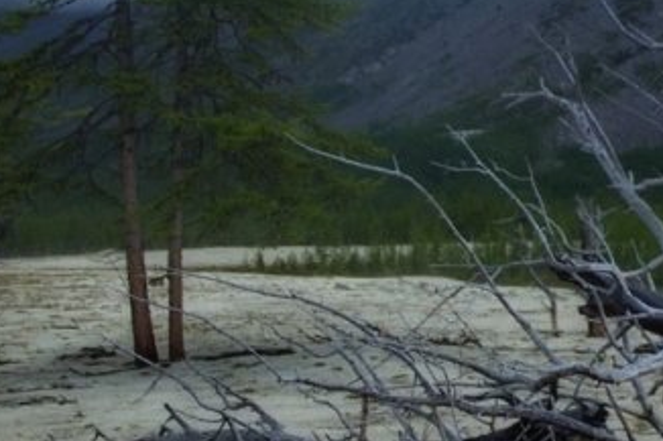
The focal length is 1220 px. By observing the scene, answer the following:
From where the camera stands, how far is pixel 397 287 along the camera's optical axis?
83.5 feet

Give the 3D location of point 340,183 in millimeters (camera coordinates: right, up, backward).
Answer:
(120, 465, -15350)

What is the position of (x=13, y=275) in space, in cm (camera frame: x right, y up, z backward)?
(-998, -169, -3936)

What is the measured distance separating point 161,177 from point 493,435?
10.5 meters

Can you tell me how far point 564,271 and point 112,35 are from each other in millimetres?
11854

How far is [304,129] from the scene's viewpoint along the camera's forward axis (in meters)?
15.0

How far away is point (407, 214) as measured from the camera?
47992 millimetres

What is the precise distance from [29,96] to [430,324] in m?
7.10

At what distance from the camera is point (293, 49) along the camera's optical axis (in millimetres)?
15841

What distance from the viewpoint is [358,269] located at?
33.1m

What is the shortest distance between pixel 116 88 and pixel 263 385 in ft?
14.4

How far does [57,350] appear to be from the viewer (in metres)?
17.2

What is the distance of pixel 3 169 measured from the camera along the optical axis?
15.9 m

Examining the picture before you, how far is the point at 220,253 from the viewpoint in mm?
47798

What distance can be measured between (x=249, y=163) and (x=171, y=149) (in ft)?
3.41

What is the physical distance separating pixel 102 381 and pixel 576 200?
10.0m

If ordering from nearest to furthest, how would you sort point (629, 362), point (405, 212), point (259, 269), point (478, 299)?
point (629, 362), point (478, 299), point (259, 269), point (405, 212)

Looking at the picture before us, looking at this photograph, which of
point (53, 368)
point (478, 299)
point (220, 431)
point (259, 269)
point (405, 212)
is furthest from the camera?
point (405, 212)

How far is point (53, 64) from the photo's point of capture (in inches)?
625

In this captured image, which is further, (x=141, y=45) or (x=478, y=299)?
(x=478, y=299)

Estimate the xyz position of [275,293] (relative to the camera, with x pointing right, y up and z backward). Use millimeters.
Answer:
(-212, -278, -4737)

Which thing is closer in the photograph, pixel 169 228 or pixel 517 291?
pixel 169 228

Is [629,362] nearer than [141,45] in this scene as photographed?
Yes
